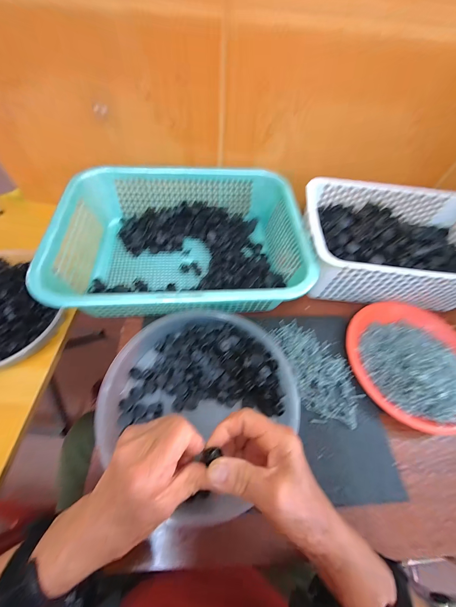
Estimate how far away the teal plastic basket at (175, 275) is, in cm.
41.6
